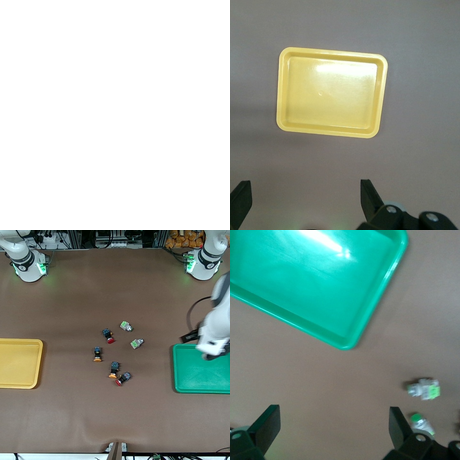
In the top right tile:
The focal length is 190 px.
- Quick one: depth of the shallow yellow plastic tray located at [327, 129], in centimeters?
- 60.8 cm or so.
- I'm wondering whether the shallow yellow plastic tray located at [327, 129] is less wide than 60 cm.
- Yep.
